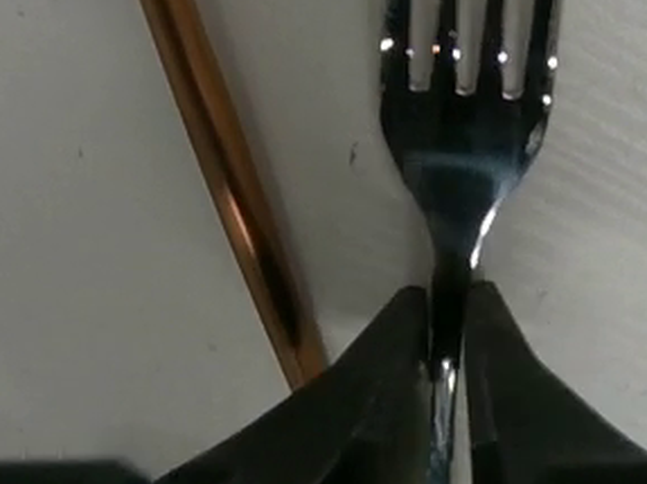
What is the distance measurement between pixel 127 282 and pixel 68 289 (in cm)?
1.0

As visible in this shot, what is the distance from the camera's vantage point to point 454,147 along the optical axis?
0.443ft

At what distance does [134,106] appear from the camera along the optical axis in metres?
0.145

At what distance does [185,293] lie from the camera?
0.159 m

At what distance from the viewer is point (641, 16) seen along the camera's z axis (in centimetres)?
12.5

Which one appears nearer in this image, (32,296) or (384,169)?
(384,169)

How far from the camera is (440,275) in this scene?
14.3 cm

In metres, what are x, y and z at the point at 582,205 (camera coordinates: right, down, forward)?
(0.042, -0.006, 0.140)

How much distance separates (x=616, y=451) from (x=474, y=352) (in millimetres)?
33

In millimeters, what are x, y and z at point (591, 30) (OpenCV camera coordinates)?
(40, -32, 127)

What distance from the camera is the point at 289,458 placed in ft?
0.262

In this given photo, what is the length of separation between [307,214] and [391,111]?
23 mm

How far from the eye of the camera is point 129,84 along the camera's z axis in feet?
0.469

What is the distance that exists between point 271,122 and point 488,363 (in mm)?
58

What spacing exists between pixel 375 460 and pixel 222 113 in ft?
0.244

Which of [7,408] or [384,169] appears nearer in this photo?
[384,169]

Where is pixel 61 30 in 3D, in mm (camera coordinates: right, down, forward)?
(-39, -32, 141)

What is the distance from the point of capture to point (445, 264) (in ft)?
0.472

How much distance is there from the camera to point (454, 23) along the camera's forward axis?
0.127 metres

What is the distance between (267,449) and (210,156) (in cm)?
6.9
